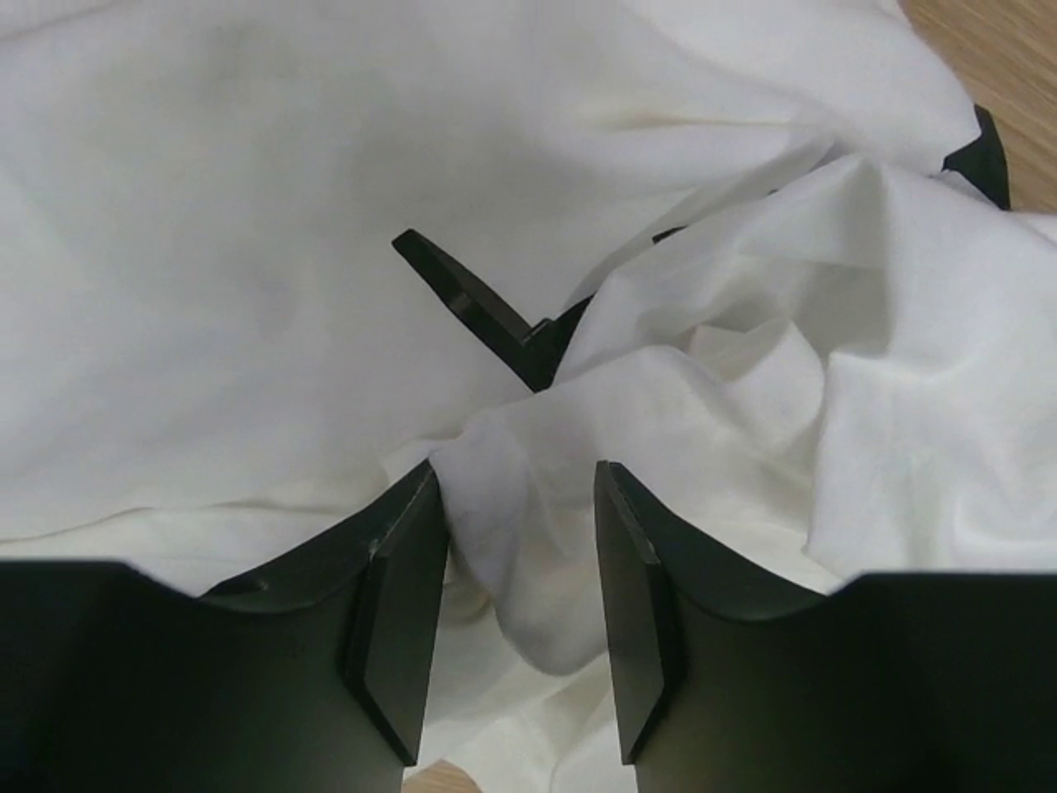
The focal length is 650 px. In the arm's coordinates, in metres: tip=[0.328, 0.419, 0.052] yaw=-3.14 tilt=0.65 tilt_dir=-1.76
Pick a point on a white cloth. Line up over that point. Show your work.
White cloth: pixel (222, 339)
Going straight down, the gripper lands at: (518, 473)
Offset right in the image: about -0.066 m
Offset up in the image: about 0.030 m
Image right, in the arm's axes = (cos(yaw), sin(yaw)) = (cos(-3.14), sin(-3.14)) = (-1.000, -0.002)
Image up, in the arm's axes = (-sin(yaw), cos(yaw)) = (0.002, -1.000)
Move = offset right * image right + offset up * image up = -0.066 * (-1.000, -0.002) + 0.030 * (0.002, -1.000) = (0.066, -0.030) m
Target = tip + move = (0.328, 0.419) + (0.066, -0.030) = (0.394, 0.389) m
Distance to move = sqrt(0.066^2 + (-0.030)^2) = 0.072 m
Already lined up (within 0.02 m)? 0.072 >= 0.02, so no
